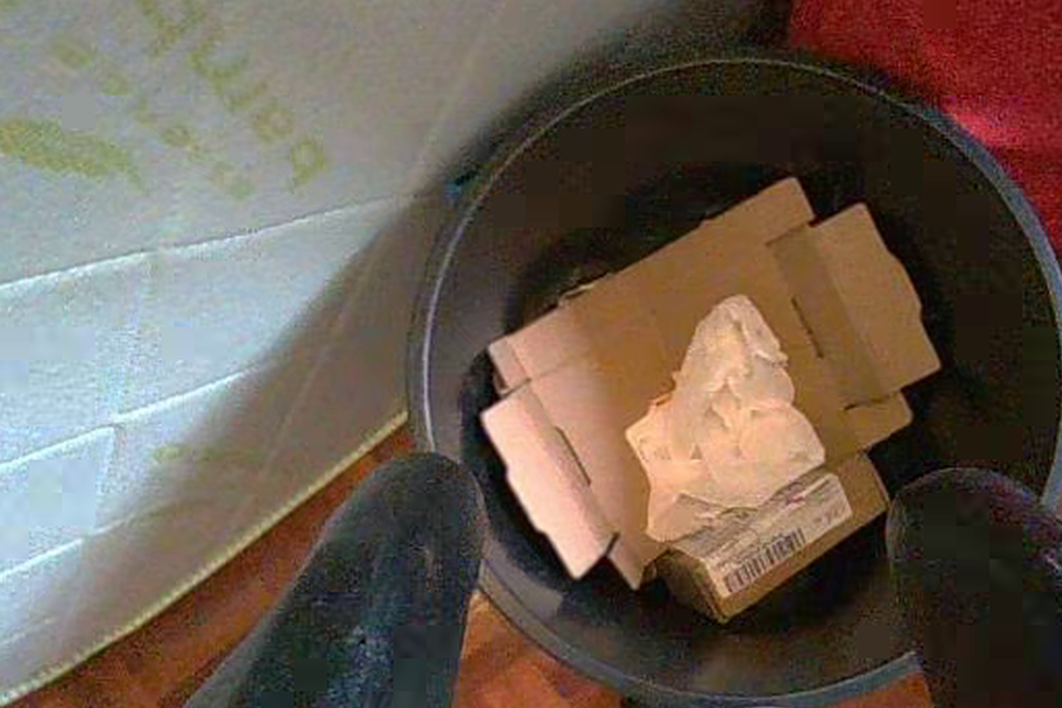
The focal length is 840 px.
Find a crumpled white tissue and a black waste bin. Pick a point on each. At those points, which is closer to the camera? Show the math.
Crumpled white tissue: at (723, 419), depth ≈ 48.2 cm
Black waste bin: at (1000, 292), depth ≈ 38.9 cm
Comparison: 38.9 < 48.2
Answer: black waste bin
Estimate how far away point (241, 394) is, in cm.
41.4
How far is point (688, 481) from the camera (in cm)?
48.6
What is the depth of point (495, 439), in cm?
42.5
